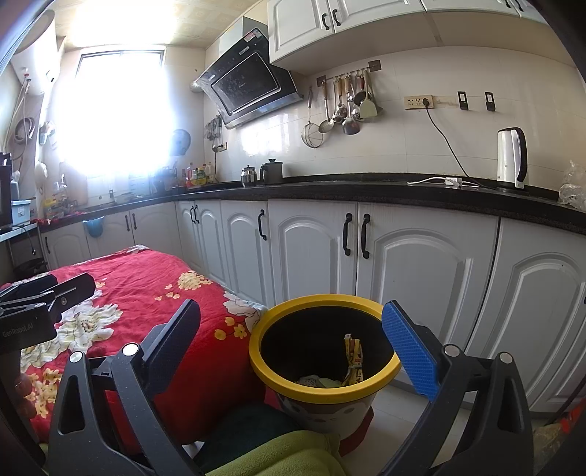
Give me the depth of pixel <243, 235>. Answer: 1.060 metres
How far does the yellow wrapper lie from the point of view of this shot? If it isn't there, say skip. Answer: 0.430 metres
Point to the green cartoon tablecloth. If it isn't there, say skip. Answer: skip
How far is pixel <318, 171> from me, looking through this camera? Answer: 1.350 metres
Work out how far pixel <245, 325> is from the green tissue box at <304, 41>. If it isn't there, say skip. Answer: skip
